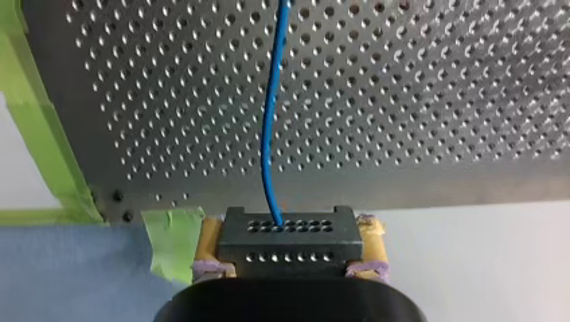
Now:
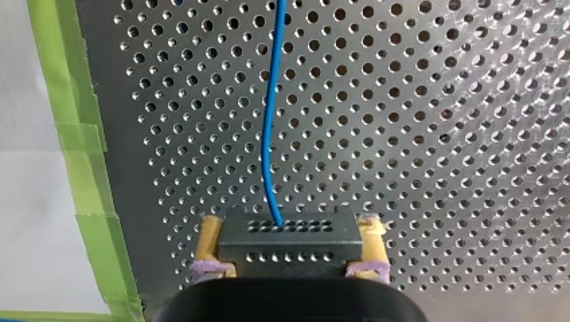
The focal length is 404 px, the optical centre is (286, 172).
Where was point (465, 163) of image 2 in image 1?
[399, 37]
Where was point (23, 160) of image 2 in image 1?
out of view
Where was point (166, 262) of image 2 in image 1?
[110, 152]
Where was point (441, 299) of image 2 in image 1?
[376, 173]
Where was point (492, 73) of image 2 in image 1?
out of view
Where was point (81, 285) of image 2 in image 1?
[26, 179]
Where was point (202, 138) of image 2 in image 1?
[130, 16]
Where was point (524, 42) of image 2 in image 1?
out of view
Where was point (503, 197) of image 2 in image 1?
[433, 71]
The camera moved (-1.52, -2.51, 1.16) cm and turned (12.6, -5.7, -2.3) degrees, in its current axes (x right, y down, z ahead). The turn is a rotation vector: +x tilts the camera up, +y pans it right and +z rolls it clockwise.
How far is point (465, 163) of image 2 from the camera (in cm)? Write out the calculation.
In image 1: (399, 37)
Lens distortion: small
Without the rotation = (399, 37) rotated by (-12.6, 5.7, 2.3) degrees = (441, 133)
Parallax in y = 133 - 163 = -30 px
Pixels from centre = 133 - 172 = -39 px
Depth = (focal length * move down - pixels from centre * move ahead) / parallax = (404 * (-2.51) - (-39) * 1.16) / (-30) = (-1014.04 - (-45.24)) / (-30) = -968.8 / (-30) = 32.3 cm
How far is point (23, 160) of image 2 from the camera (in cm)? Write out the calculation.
In image 1: out of view, so can't triangulate
Depth by eye ~ 36.4 cm
